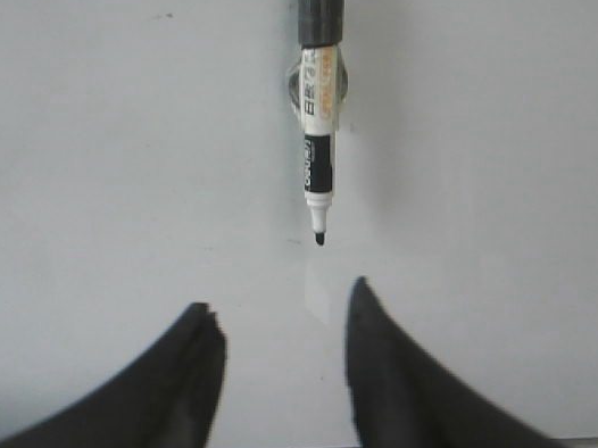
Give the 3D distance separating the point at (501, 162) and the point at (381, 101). 7.6 centimeters
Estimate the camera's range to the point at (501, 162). 30.6 centimeters
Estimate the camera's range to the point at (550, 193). 31.6 centimeters
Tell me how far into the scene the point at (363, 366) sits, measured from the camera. 11.1 centimeters
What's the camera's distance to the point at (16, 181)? 28.9 centimeters
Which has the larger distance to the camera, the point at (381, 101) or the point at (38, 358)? the point at (38, 358)
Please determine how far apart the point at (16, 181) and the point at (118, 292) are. 8.3 centimeters
